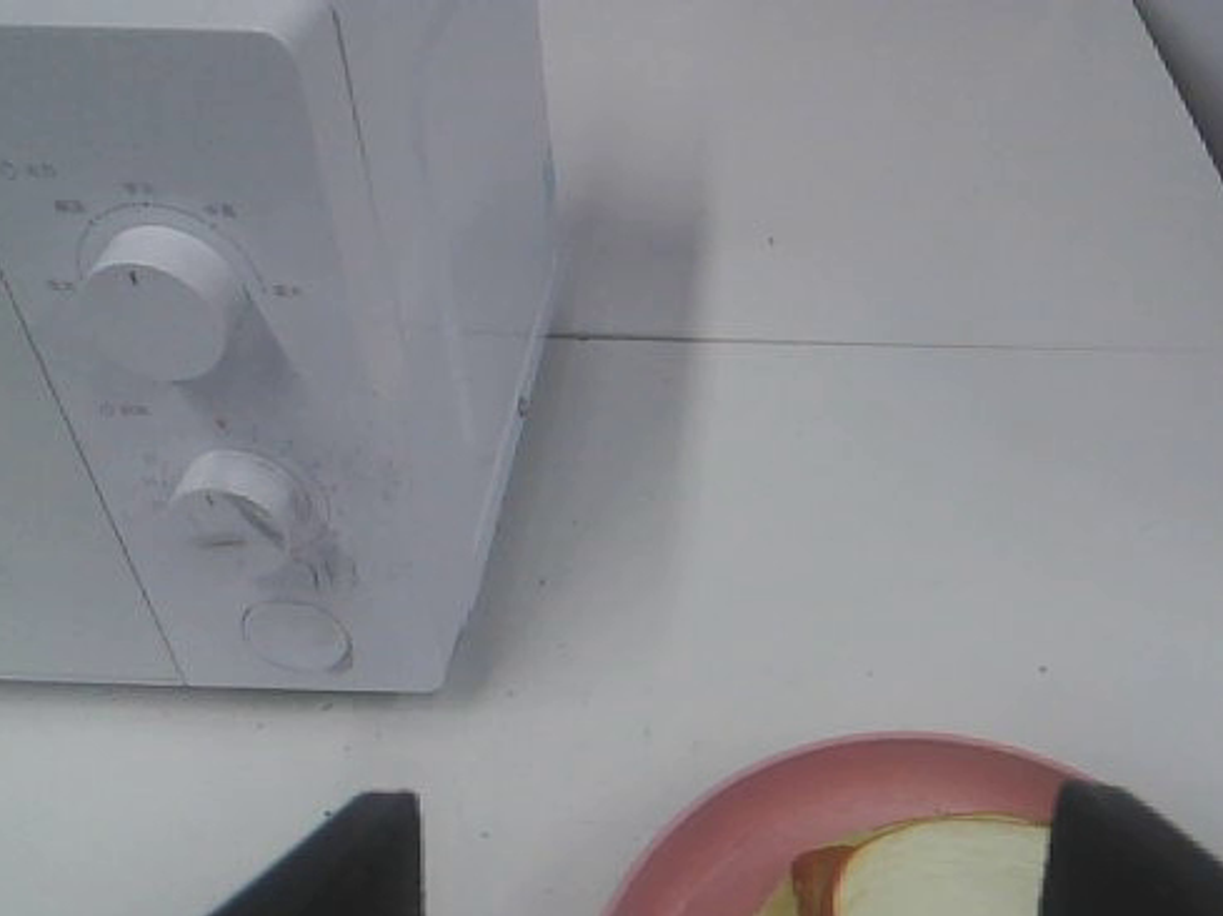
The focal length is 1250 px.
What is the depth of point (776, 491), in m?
0.553
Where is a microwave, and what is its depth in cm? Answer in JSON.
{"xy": [246, 231], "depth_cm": 32.0}
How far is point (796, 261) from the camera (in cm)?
68.9
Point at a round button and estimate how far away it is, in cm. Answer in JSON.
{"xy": [163, 301], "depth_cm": 31.6}
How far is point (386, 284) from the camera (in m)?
0.358
